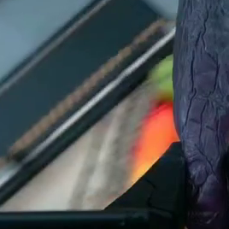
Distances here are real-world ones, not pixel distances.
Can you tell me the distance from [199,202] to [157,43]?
1.365 ft

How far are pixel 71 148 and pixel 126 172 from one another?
11.0 cm

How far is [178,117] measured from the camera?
90mm

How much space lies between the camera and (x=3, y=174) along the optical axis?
1.643 feet

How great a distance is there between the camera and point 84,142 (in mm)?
470

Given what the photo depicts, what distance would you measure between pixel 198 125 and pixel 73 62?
0.478m

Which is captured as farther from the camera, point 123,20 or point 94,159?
point 123,20

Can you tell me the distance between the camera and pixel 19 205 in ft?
1.571

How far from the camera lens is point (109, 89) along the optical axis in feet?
1.568

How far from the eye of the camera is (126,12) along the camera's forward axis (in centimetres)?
53.2

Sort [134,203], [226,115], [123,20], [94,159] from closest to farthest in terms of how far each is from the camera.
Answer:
[134,203] < [226,115] < [94,159] < [123,20]

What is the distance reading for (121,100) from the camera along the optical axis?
18.40 inches

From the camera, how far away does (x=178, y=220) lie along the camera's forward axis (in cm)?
6.7

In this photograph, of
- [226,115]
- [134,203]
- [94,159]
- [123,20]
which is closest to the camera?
[134,203]

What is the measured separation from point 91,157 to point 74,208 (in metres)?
0.077

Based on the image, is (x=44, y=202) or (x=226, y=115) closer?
(x=226, y=115)

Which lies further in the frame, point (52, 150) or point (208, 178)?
point (52, 150)

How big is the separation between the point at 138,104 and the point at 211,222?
37.2 cm

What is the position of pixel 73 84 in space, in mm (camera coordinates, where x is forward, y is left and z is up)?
(518, 69, 53)

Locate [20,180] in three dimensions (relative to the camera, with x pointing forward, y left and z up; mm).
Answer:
(487, 147, -106)

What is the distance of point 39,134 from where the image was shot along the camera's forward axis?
504 millimetres

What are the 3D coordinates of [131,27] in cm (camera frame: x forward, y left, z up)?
(51.2, -3.2, 16.0)

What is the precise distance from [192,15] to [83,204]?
385 mm
